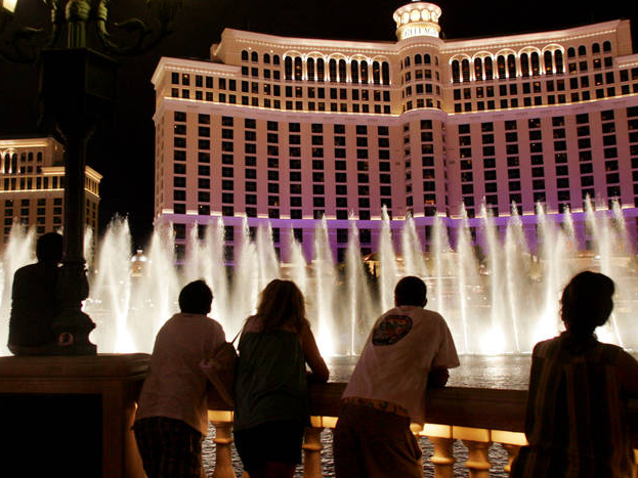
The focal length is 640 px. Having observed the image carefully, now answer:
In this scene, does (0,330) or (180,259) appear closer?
(0,330)

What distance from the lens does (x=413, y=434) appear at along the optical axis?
128 inches

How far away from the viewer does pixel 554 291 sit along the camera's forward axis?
125ft

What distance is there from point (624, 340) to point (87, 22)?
30.4m

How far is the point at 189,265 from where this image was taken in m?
71.4

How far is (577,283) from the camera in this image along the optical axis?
102 inches

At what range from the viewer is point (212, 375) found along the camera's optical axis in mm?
3414

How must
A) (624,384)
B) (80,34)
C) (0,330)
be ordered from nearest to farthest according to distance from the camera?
1. (624,384)
2. (80,34)
3. (0,330)

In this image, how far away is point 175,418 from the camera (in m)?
3.44

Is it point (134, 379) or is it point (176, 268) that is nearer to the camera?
point (134, 379)

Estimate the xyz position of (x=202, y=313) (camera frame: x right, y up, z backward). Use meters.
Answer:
(-0.68, -0.43, -3.65)

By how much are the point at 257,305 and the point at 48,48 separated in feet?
8.53

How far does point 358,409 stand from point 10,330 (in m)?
2.56

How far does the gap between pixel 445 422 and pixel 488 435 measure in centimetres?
23

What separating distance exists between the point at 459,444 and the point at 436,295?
35323mm

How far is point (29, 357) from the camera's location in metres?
3.76

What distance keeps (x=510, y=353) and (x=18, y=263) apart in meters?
31.9

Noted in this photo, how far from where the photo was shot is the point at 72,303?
13.4 ft

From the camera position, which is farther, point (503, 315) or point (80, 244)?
point (503, 315)

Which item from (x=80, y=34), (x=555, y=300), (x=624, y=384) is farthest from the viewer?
(x=555, y=300)

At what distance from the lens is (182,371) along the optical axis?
138 inches

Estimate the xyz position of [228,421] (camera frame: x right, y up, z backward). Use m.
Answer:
(-0.59, -1.19, -4.12)

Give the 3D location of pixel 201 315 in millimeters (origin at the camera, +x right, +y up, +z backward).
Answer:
(-679, -443, -3635)
